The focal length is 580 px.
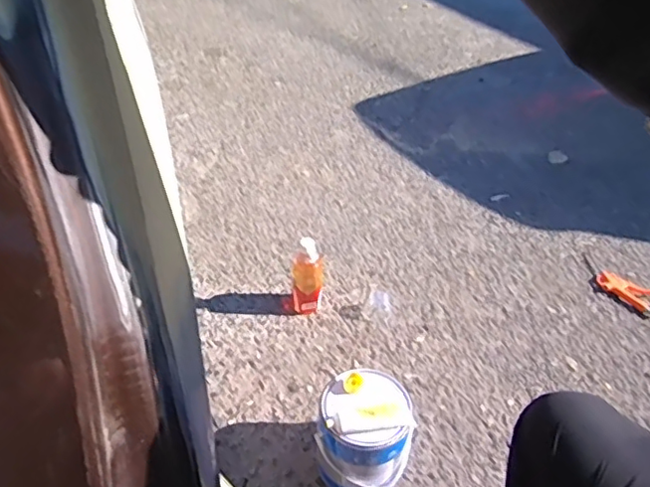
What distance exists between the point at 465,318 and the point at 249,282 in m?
0.525

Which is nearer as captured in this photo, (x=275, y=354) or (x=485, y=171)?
(x=275, y=354)

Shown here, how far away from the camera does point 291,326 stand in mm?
1314

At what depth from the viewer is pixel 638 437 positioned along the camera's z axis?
612 mm

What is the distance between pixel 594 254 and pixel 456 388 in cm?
62.9

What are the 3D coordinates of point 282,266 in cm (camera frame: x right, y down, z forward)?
(-10.7, 5.9, 147.3)

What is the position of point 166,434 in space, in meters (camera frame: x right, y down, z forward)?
(-0.085, 0.103, 0.317)

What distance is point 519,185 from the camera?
6.071ft

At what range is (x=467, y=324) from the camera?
1.335 m

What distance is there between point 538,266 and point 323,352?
638mm

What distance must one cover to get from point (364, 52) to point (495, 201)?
4.122 ft

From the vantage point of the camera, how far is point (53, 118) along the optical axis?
26.0 centimetres

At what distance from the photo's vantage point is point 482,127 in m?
2.067

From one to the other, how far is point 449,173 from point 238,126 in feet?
2.493

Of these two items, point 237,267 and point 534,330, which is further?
point 237,267

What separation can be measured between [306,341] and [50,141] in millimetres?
1057

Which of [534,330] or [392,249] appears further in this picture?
[392,249]

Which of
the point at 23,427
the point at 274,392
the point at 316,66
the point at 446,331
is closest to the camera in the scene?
the point at 23,427

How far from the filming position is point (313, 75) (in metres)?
2.449

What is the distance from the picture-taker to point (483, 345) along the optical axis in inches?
50.72

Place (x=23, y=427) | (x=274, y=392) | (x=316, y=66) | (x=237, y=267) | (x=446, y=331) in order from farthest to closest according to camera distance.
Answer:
(x=316, y=66), (x=237, y=267), (x=446, y=331), (x=274, y=392), (x=23, y=427)

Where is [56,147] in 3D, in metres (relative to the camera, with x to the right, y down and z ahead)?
(-0.118, -0.042, 0.261)

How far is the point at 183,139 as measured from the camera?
6.478ft
